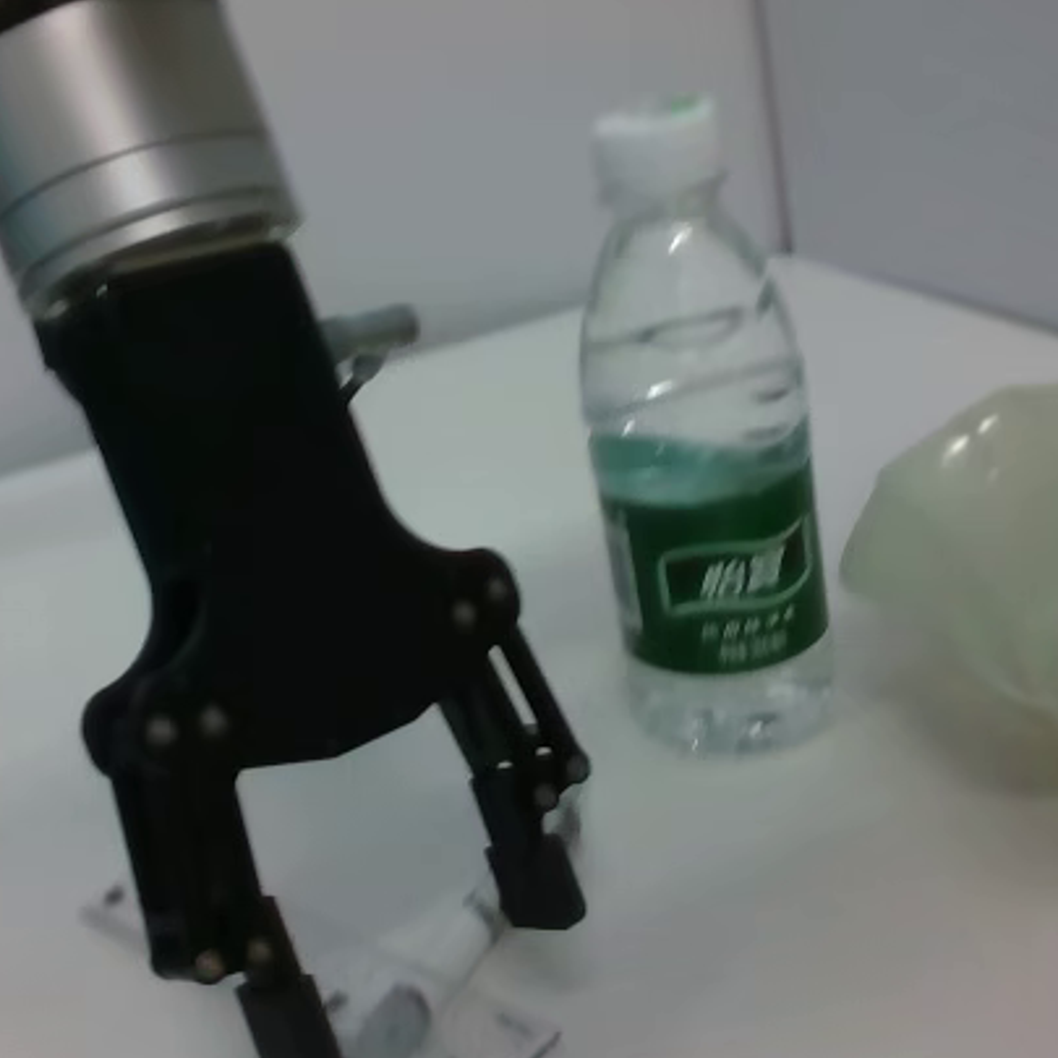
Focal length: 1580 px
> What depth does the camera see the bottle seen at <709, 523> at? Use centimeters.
Approx. 41.1 centimeters.
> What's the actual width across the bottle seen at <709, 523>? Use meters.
Approx. 0.058 meters.
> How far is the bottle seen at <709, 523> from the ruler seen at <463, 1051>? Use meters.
Approx. 0.147 meters.
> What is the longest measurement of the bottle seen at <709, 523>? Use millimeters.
Approx. 174 millimeters.
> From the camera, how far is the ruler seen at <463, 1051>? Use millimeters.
Approx. 354 millimeters.
